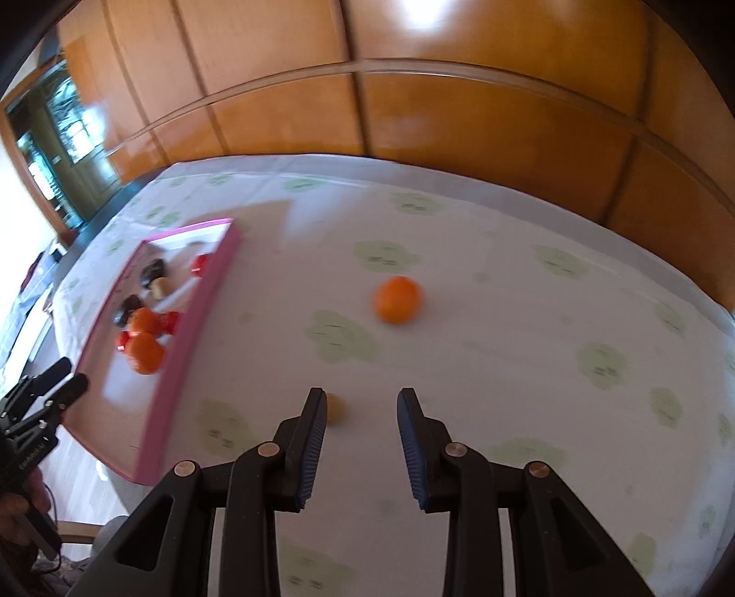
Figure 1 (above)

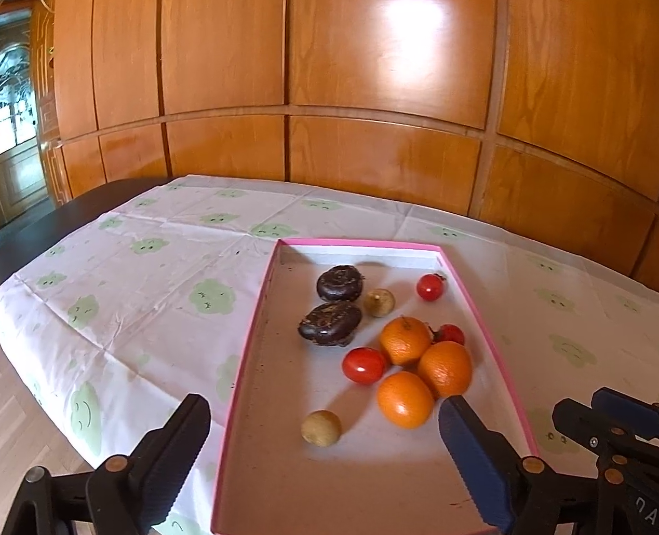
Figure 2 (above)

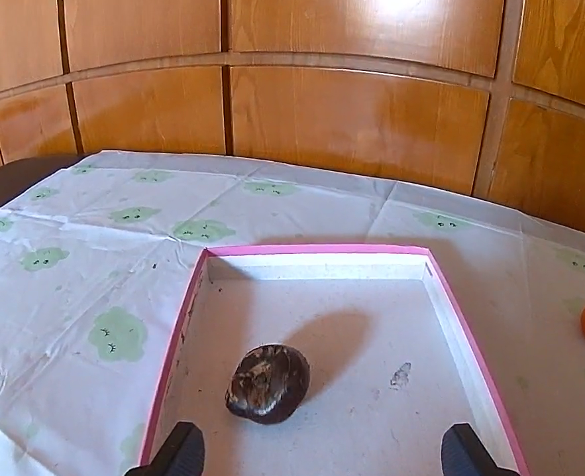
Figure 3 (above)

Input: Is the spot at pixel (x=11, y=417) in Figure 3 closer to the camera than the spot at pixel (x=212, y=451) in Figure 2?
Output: Nope.
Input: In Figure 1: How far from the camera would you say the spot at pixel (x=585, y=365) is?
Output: Approximately 18.7 centimetres.
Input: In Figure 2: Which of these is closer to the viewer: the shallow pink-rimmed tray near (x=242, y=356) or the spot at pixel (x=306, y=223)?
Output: The shallow pink-rimmed tray near (x=242, y=356).
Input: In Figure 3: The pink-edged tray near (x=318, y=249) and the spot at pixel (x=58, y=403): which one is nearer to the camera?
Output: The spot at pixel (x=58, y=403).
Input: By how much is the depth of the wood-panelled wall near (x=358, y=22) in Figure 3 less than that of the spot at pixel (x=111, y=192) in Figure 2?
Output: 20.9 centimetres.
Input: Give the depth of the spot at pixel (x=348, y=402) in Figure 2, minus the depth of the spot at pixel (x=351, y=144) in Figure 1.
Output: -19.6 centimetres.
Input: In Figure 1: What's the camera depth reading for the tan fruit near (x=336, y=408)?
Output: Approximately 20.0 centimetres.
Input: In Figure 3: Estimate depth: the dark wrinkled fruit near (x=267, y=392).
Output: Approximately 20.5 centimetres.
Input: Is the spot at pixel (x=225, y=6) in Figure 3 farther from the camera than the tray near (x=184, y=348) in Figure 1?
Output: Yep.
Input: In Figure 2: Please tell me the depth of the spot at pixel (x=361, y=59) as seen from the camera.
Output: Approximately 48.7 centimetres.
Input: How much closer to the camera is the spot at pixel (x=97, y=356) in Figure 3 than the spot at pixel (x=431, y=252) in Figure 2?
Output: 9.0 centimetres.
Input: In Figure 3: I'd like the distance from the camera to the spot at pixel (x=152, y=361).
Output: Approximately 26.3 centimetres.
